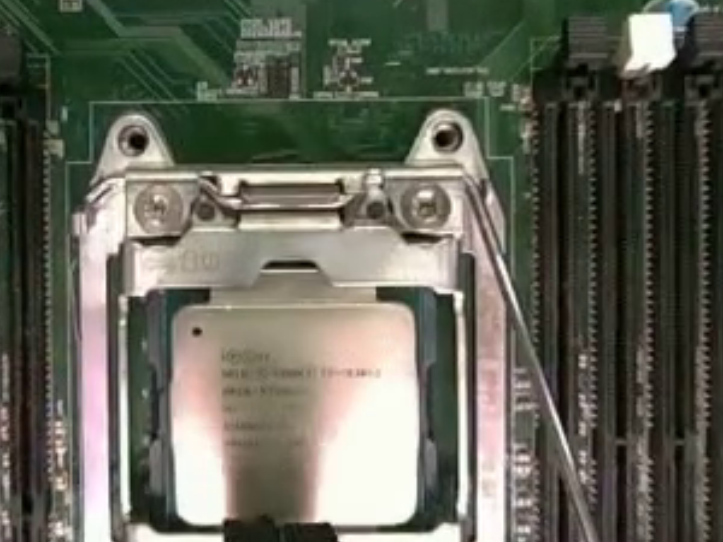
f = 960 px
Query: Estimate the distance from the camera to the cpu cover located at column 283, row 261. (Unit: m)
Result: 0.165 m.
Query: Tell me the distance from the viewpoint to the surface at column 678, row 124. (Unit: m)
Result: 0.172 m.
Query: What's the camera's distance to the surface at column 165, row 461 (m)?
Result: 0.168 m.
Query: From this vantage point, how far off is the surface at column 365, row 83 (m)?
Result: 0.171 m.
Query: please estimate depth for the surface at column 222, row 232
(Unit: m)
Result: 0.163 m.
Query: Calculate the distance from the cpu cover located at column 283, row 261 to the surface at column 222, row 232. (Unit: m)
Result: 0.012 m.
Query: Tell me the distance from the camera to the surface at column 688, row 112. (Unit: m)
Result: 0.171 m.
